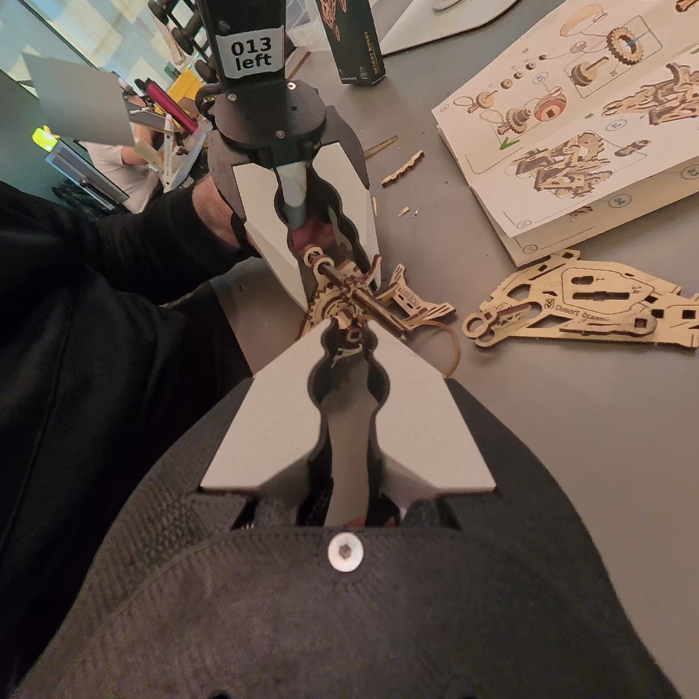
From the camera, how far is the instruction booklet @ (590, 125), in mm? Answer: 159 mm
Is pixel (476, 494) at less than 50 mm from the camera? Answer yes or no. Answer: no
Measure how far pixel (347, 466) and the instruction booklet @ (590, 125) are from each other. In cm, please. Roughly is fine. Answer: 23 cm
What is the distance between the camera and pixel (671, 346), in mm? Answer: 109 mm
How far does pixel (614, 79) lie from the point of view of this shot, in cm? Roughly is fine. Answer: 17 cm
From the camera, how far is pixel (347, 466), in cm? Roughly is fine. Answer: 17 cm
